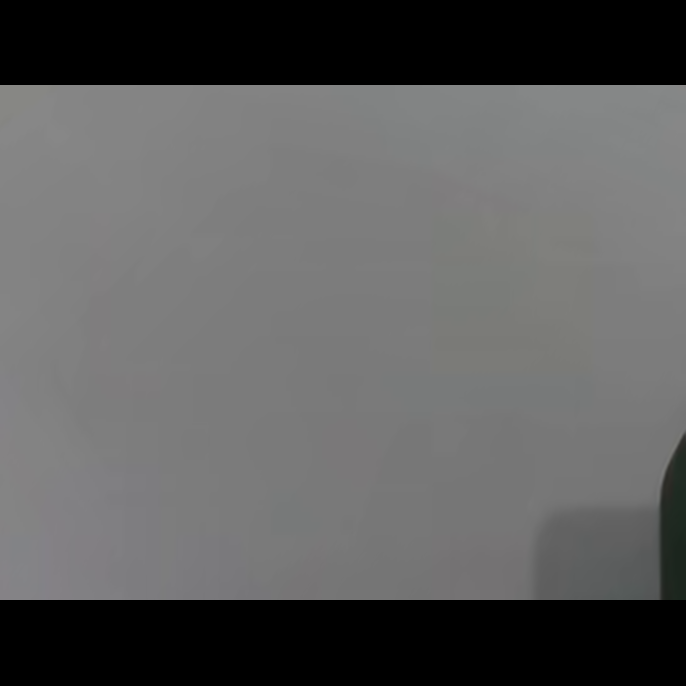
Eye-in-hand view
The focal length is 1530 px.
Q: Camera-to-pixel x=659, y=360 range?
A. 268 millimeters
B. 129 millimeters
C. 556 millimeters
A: A.
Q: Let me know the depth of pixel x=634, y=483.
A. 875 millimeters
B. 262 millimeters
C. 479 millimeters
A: B.
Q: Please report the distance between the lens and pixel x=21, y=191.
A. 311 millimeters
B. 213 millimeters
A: A.
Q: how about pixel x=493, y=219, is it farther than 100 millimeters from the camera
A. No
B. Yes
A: B.
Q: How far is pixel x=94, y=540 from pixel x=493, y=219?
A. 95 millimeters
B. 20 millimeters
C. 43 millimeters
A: A.
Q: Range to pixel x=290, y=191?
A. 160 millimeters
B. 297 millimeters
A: B.
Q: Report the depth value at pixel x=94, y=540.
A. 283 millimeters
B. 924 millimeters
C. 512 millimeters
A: A.
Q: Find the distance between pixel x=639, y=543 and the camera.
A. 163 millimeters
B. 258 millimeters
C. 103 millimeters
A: B.
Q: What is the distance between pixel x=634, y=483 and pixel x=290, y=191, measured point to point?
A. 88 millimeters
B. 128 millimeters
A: A.
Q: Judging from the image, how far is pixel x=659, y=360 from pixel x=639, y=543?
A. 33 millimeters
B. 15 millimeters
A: A.
